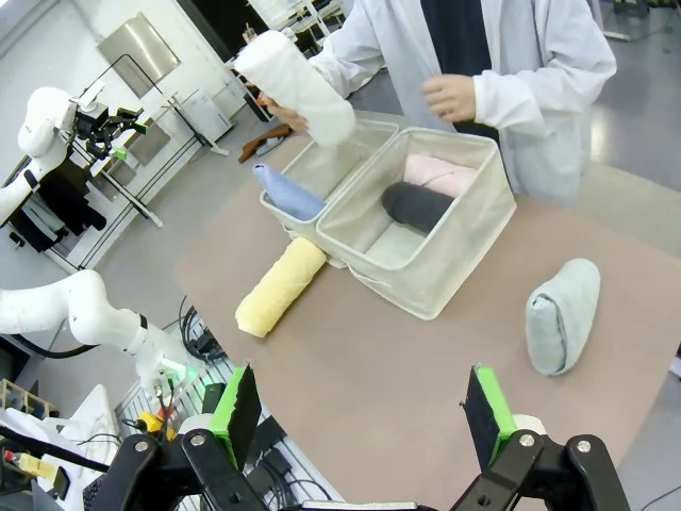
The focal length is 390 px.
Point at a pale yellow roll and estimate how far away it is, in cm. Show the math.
Position in the image: (292, 274)
Endpoints: (264, 276), (293, 300)
Span in pixels = √((293 - 264)² + (300 - 276)²) = 38 px
Physical span ≈ 7.5 cm
Distance from the camera = focal length · physical span / span in pixels = 390 · 7.5 / 38 = 77.0 cm
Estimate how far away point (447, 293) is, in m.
0.60
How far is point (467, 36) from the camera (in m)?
0.55
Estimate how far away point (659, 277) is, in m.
0.45
